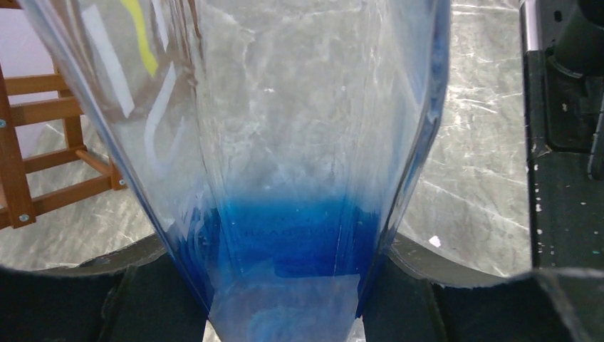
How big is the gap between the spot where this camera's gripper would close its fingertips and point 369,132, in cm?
8.1

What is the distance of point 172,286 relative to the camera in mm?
85

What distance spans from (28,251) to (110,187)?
15.7 centimetres

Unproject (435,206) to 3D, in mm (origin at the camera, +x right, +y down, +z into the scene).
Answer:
(125, 31, 286)

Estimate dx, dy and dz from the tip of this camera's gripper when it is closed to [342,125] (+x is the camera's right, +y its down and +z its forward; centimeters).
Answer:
(3.3, -4.9, 5.6)

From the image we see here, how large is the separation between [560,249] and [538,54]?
7.91 inches

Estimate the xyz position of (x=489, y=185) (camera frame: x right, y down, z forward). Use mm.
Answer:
(173, 12, 280)

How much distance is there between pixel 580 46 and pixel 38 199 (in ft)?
1.824

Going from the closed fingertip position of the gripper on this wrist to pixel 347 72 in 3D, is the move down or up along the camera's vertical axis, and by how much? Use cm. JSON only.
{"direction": "up", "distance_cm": 8.5}

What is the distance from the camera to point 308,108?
0.213 metres

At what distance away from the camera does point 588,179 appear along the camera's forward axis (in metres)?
0.256

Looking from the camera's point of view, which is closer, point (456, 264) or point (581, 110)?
point (456, 264)

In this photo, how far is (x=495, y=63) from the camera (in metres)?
0.328

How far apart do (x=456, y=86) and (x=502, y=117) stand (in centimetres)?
5.7

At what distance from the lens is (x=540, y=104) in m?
0.294

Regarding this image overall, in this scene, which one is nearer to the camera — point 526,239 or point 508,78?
point 526,239

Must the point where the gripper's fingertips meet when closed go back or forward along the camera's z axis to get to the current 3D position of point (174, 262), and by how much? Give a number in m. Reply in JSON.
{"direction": "back", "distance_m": 0.063}

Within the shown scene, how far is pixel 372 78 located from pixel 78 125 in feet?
1.458

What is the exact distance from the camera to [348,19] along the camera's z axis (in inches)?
8.18

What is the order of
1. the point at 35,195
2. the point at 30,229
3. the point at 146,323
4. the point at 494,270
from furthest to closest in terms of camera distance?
1. the point at 35,195
2. the point at 30,229
3. the point at 494,270
4. the point at 146,323

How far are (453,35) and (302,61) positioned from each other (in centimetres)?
24.2

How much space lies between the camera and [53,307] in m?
0.049

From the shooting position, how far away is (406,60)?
7.57 inches

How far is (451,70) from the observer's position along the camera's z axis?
1.114ft

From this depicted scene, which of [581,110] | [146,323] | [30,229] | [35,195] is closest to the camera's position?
[146,323]

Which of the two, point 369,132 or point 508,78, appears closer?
point 369,132

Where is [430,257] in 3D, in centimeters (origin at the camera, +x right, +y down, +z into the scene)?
(3.5, 2.3, 8.4)
